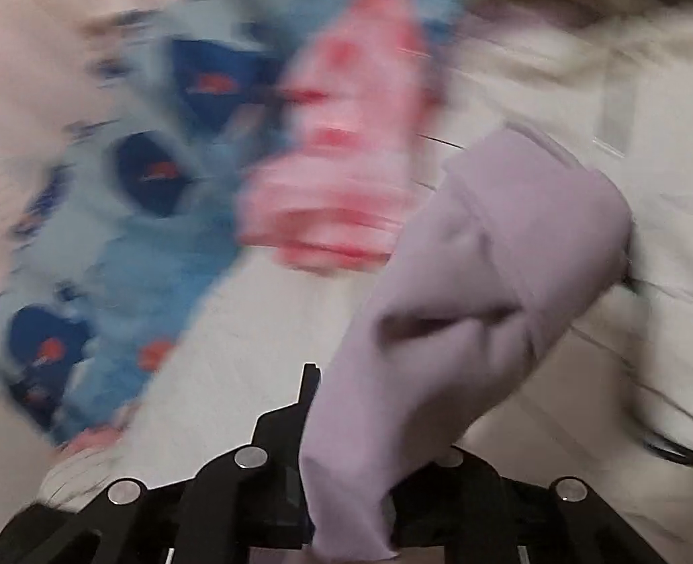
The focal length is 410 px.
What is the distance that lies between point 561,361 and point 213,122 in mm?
655

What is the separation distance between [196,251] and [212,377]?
1.070ft

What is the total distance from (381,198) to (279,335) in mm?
216

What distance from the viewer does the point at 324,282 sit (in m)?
0.510

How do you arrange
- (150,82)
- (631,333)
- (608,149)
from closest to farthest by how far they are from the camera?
(631,333)
(608,149)
(150,82)

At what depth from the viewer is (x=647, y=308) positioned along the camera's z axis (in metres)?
0.192

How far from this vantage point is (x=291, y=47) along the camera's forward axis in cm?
70.3

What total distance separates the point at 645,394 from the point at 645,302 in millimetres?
55

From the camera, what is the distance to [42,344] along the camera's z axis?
786 mm

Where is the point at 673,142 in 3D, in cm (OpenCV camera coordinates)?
(22.4, -9.4, 20.7)

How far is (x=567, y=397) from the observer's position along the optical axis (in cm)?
21.6

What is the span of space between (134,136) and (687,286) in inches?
35.77

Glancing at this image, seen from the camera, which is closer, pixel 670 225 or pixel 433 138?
pixel 670 225

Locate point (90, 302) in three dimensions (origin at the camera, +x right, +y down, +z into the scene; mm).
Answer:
(-566, 48, 798)

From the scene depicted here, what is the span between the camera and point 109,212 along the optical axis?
767 mm

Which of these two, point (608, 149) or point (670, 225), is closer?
point (670, 225)

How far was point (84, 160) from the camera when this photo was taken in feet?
2.368

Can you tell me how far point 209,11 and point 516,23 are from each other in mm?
551

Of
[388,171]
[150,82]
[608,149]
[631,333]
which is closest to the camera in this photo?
[631,333]

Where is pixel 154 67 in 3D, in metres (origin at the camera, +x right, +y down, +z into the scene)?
(-0.338, -0.377, 0.608)

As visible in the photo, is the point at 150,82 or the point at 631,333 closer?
the point at 631,333

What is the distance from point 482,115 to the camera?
422 mm

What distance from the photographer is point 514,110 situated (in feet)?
1.248
